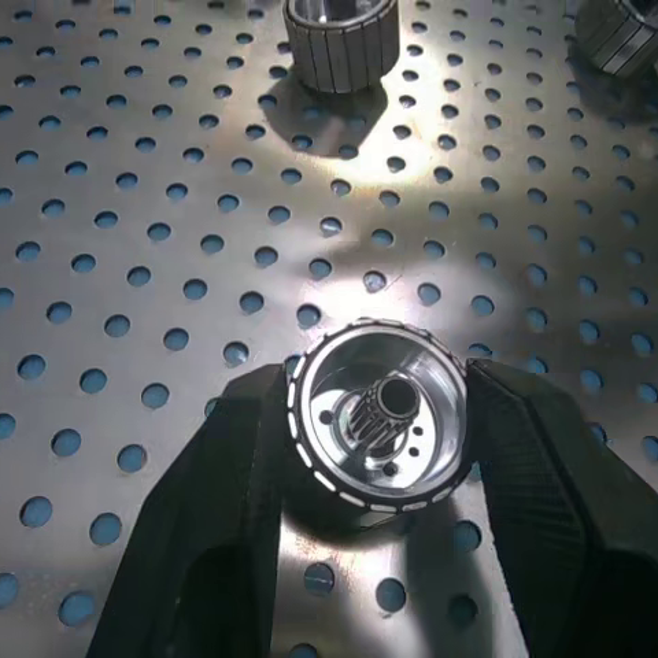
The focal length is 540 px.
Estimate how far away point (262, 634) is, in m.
0.074
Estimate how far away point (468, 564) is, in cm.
11.2
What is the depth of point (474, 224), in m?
0.160
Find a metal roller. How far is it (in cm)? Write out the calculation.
Location: (342, 40)
Edge pixels: (291, 46), (398, 46)
Size in pixels = 398 - 291 = 107 px
Actual size ≈ 3.4 cm
Depth = focal length × actual size / size in pixels = 540 × 3.4 / 107 = 17.2 cm
